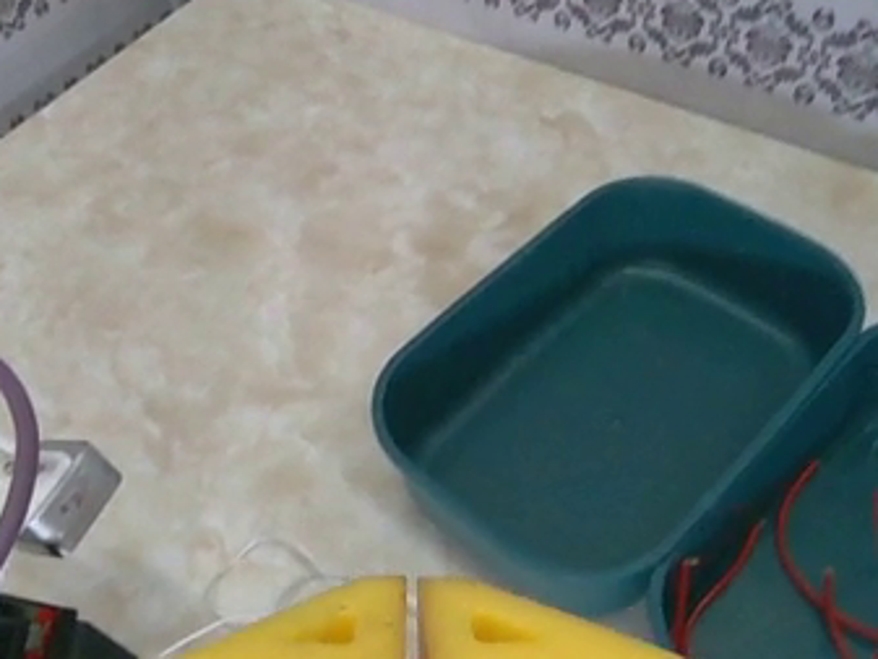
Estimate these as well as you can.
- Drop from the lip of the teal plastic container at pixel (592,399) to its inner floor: 6.4cm
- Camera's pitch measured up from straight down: 40°
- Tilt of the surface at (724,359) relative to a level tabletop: 1°
